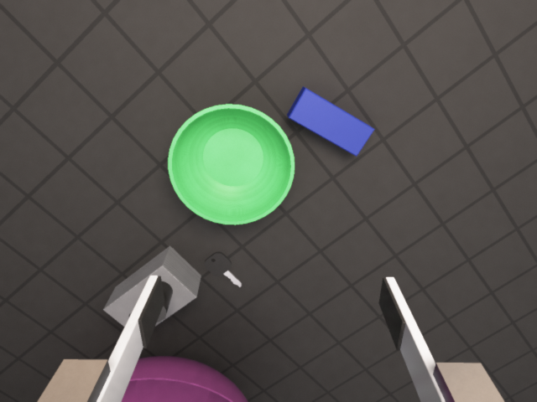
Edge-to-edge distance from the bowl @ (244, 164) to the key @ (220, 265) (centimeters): 5.6
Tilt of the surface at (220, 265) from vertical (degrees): 90
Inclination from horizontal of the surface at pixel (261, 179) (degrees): 37
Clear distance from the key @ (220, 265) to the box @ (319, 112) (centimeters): 15.1
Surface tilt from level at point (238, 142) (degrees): 0
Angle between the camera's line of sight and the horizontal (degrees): 67
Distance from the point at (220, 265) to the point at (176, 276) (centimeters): 4.9
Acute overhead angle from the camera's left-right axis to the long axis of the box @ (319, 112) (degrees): 29
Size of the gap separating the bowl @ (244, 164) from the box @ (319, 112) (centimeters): 1.5
